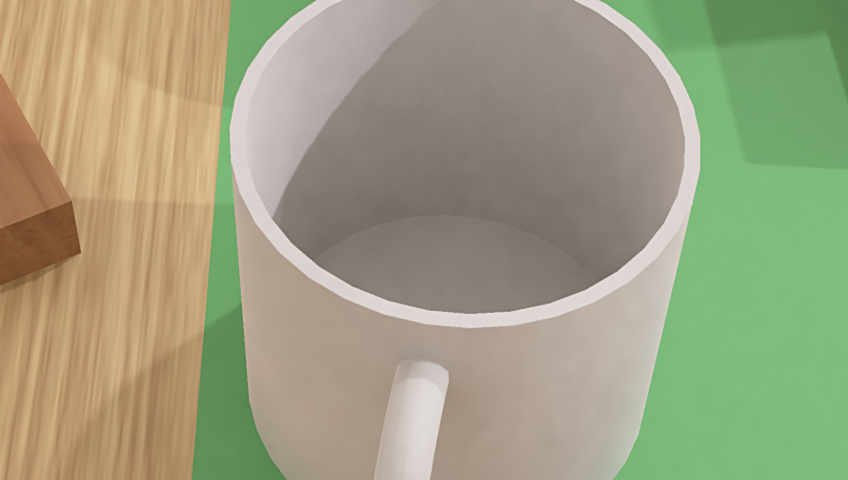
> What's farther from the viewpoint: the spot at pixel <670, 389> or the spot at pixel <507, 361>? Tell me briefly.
The spot at pixel <670, 389> is the more distant one.
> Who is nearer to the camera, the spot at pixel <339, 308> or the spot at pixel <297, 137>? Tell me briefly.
Should be the spot at pixel <339, 308>.
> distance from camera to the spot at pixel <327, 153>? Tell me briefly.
Roughly 17.0 inches from the viewpoint.
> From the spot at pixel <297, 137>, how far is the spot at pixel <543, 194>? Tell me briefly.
Best guess: 2.6 inches.
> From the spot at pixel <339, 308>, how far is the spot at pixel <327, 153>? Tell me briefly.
It comes to 3.3 inches.
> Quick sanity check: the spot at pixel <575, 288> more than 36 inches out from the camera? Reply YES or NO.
NO.
